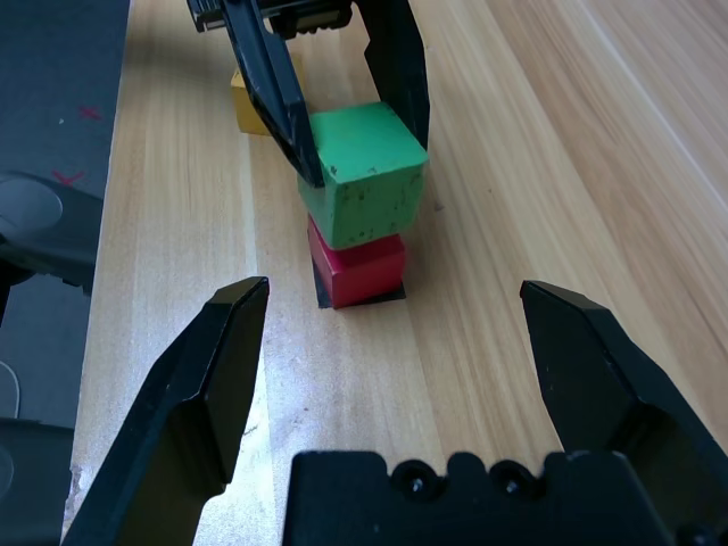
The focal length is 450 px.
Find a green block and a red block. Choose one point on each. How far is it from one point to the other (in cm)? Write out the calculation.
Green block: pixel (372, 158), depth ~ 17.9 cm
Red block: pixel (357, 273), depth ~ 22.4 cm
Gap across the image ~ 4.6 cm
Depth gap = 22.4 - 17.9 = 4.5 cm
Distance = sqrt(gap across the image**2 + depth gap**2) = sqrt(4.6**2 + 4.5**2) = 6.4 cm
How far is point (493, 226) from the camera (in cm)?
27.9
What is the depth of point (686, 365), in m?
0.227
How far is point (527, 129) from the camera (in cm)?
32.4
